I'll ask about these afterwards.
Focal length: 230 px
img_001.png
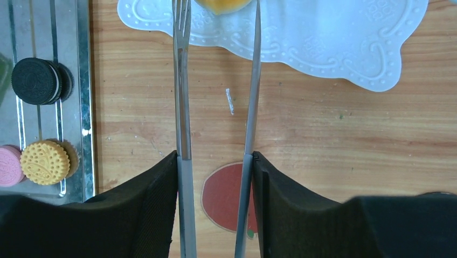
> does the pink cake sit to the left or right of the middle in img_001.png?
left
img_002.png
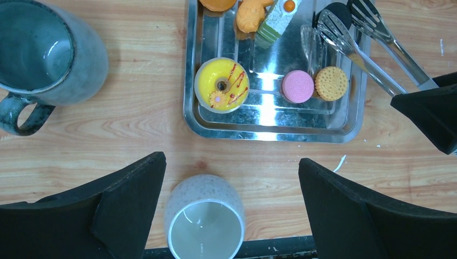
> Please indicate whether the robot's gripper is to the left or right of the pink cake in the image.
left
